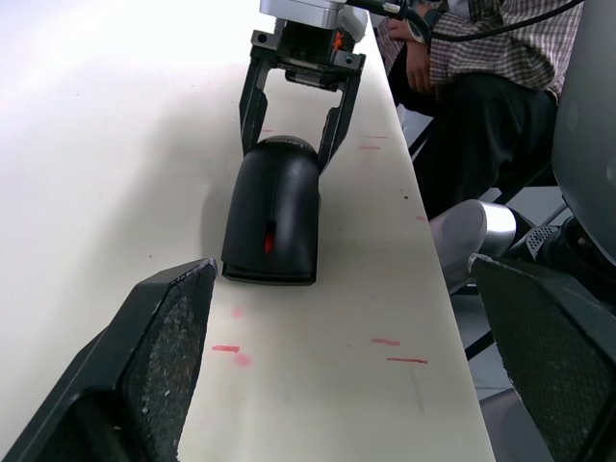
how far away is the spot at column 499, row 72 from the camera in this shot 32.5 inches
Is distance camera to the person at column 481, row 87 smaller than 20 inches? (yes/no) No
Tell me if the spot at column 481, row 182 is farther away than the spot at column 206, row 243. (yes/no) Yes
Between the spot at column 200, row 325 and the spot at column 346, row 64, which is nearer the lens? The spot at column 200, row 325
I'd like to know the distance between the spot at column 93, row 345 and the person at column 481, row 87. 36.5 inches
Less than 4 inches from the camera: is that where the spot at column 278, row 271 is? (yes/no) No
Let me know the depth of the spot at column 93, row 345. 2.5 inches
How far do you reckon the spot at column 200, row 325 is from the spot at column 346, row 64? 8.4 inches
